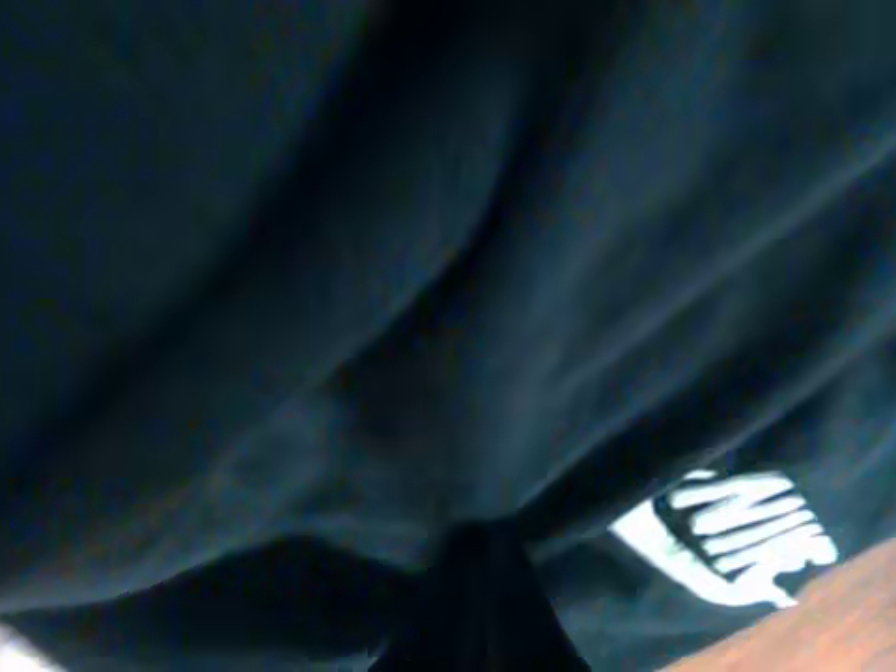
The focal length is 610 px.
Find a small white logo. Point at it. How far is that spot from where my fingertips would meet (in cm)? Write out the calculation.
Where the fingertips would meet: pixel (483, 552), depth: about 9.5 cm
Small white logo: pixel (755, 525), depth: about 13.7 cm
Ahead = object depth - fingertip depth = 13.7 - 9.5 = 4.2 cm
Right of the fingertips: about 6.1 cm
Down from the fingertips: about 0.9 cm
Total distance = sqrt(ahead^2 + right^2 + down^2) = sqrt(4.2^2 + 6.1^2 + 0.9^2) = 7.5 cm
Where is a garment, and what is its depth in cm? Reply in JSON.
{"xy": [585, 271], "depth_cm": 9.0}
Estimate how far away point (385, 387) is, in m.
0.088
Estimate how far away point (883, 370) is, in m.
0.128
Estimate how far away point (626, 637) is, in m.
0.145
